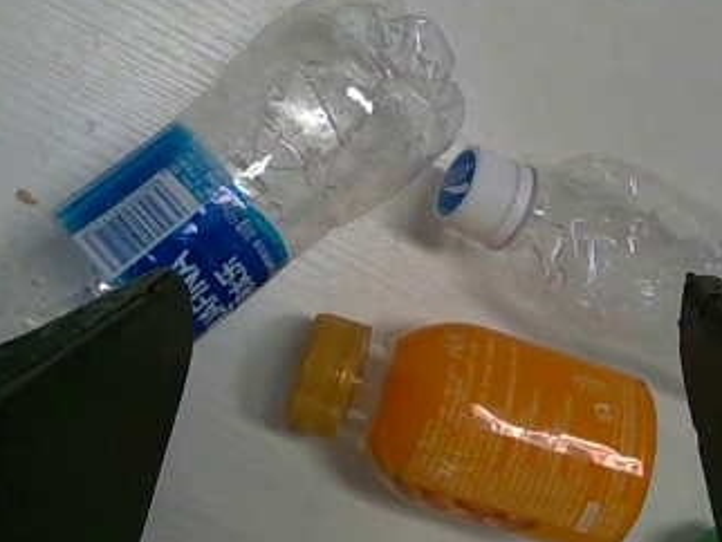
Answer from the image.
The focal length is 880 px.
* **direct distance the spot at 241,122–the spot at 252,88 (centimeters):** 1.2
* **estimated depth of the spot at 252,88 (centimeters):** 25.4
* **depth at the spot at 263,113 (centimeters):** 24.9
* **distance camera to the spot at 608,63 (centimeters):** 35.1
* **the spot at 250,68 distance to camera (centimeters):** 26.3
